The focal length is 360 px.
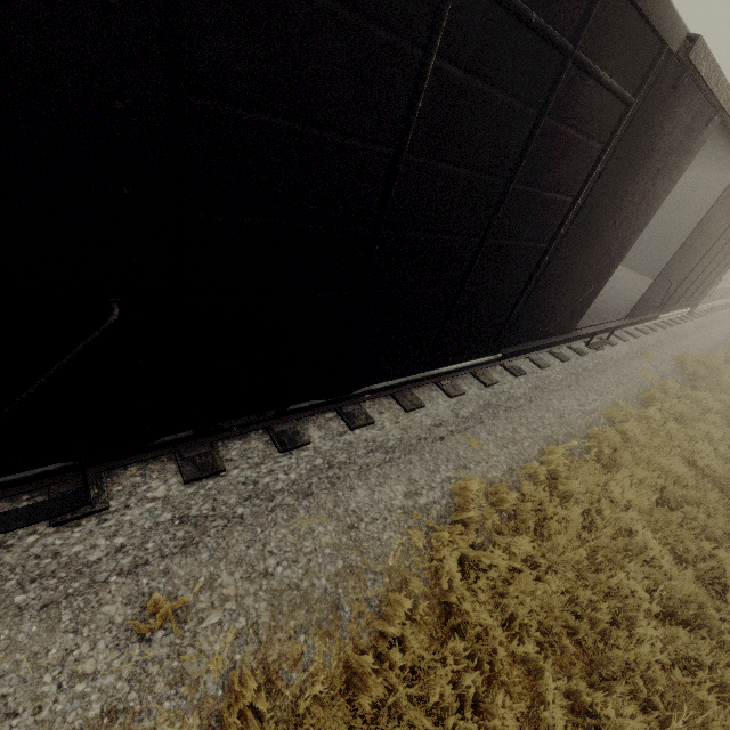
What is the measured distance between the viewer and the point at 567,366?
28.1ft

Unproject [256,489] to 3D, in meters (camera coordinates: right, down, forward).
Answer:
(-1.16, 1.33, 3.89)

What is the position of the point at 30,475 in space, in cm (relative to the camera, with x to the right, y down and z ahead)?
(-286, 94, 312)

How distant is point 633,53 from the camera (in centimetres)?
310

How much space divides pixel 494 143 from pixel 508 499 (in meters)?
4.16

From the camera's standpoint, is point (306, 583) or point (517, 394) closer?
point (306, 583)

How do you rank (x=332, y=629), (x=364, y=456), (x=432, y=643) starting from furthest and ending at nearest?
(x=364, y=456) > (x=432, y=643) > (x=332, y=629)

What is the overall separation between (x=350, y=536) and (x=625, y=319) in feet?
26.8

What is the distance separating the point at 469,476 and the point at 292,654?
9.82 feet

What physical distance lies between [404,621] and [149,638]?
2.17 metres

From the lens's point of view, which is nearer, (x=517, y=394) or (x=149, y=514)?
(x=149, y=514)

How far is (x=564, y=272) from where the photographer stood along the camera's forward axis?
491 centimetres

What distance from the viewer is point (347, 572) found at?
3.64 meters

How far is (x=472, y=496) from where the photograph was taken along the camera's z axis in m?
4.56

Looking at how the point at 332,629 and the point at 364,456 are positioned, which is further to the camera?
the point at 364,456

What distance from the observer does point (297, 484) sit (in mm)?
4121

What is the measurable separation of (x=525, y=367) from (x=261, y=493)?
20.4 feet

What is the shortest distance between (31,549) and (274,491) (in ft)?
6.49

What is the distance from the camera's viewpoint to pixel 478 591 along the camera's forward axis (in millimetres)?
3938

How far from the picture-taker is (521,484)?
5.44 meters

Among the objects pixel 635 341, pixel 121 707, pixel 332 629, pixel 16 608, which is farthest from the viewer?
pixel 635 341

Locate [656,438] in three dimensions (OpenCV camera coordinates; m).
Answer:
(5.54, 1.40, 6.93)

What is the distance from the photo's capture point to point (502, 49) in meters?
2.37
